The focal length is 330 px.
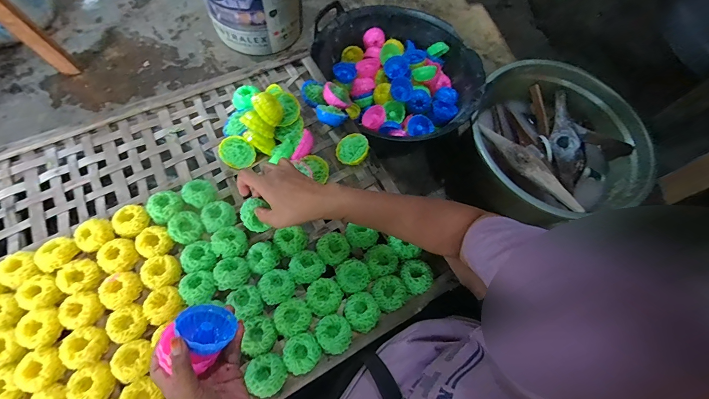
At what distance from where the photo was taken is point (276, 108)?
0.552 m

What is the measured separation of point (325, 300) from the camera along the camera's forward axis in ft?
1.584

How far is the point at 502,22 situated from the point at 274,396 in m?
1.314

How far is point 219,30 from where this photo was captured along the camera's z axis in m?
0.962

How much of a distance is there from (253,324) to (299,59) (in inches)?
21.75

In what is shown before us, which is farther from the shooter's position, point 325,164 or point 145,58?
point 145,58

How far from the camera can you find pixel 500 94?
89.3 centimetres

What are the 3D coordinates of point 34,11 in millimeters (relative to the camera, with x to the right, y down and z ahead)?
(-906, -533, 931)

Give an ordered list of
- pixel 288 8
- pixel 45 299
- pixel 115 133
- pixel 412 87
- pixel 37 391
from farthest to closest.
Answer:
pixel 288 8 → pixel 412 87 → pixel 115 133 → pixel 45 299 → pixel 37 391

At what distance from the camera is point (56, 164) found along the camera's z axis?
0.576m

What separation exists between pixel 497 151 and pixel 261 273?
1.971 ft

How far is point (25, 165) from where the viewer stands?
0.571 metres

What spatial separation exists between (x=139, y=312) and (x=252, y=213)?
21.0cm

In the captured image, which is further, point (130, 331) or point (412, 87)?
point (412, 87)

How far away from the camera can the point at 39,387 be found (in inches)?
16.57

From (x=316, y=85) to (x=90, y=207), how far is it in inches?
17.68

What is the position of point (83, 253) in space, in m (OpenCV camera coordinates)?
(-0.413, 0.082, 0.500)

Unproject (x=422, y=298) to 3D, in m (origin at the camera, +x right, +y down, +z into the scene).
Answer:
(0.102, 0.149, 0.496)

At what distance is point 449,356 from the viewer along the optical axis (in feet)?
1.108

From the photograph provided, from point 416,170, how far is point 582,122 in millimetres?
443

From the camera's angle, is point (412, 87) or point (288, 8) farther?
point (288, 8)

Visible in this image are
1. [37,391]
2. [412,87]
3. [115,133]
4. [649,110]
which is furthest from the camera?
[649,110]

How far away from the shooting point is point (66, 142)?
0.594 meters
